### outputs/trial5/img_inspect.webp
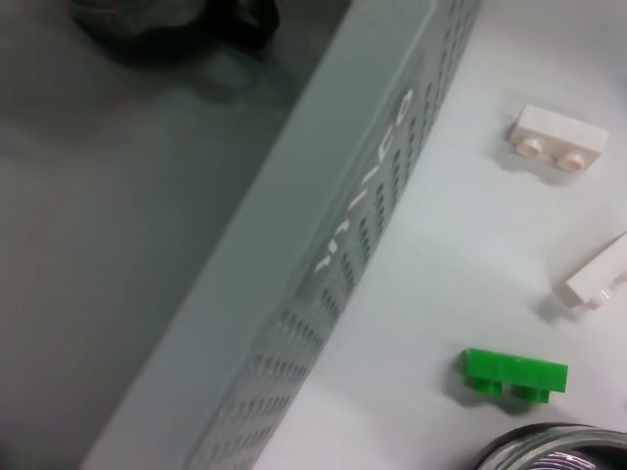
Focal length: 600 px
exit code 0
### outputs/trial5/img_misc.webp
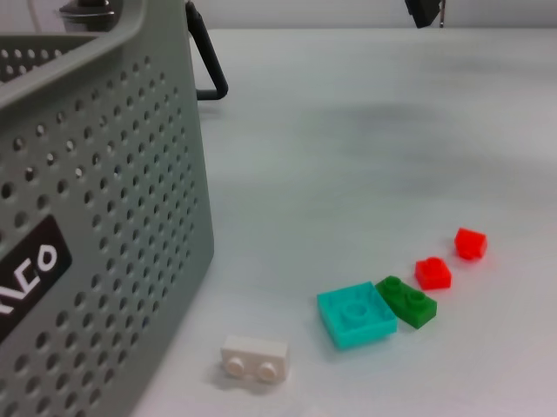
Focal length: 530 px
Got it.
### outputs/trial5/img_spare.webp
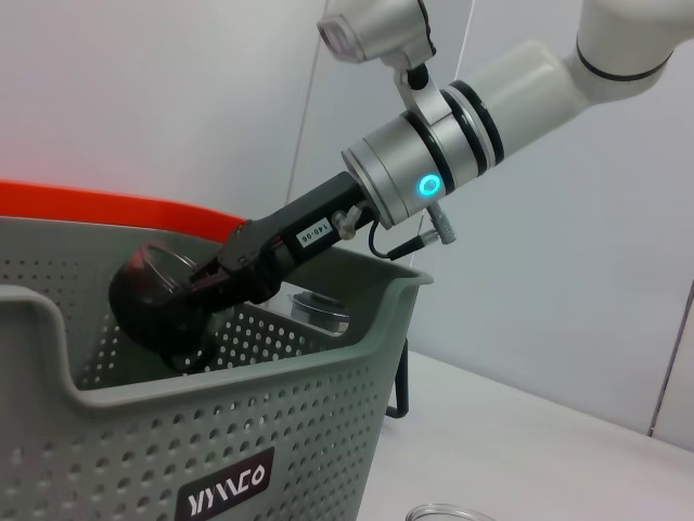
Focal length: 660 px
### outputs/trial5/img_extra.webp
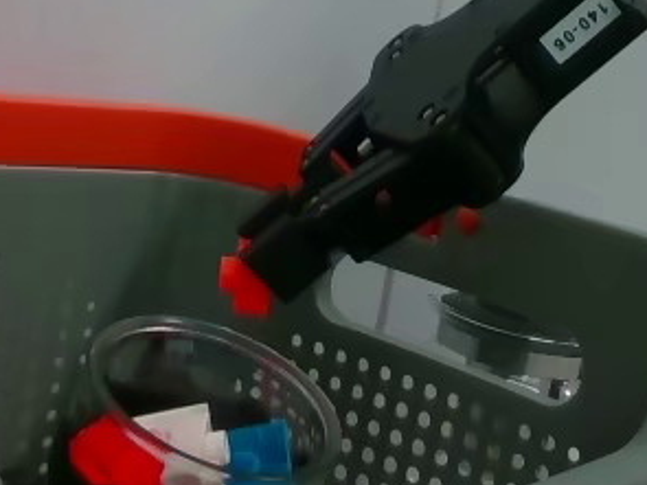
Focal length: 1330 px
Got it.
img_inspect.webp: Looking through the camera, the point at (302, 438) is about 0.22 m away.
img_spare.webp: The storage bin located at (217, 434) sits 0.27 m from the camera.
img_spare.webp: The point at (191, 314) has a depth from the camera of 0.43 m.
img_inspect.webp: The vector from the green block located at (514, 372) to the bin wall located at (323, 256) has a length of 0.11 m.
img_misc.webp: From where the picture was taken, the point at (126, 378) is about 0.23 m away.
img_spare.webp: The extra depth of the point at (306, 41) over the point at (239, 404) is 0.40 m.
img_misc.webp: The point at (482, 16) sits 0.72 m from the camera.
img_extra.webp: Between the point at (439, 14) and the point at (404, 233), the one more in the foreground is the point at (404, 233).
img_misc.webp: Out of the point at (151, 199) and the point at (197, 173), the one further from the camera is the point at (197, 173).
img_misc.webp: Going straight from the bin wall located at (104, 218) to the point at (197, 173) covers 0.09 m.
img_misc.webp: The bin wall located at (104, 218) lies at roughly 0.20 m from the camera.
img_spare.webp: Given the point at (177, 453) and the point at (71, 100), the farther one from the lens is the point at (71, 100).
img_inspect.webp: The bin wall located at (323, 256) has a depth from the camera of 0.12 m.
